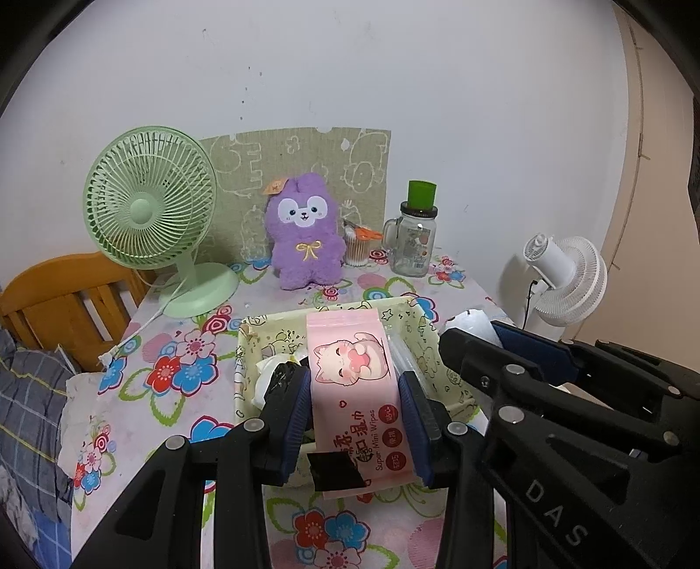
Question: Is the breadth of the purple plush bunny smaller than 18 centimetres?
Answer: Yes

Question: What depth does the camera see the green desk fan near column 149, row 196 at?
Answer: 24.7 centimetres

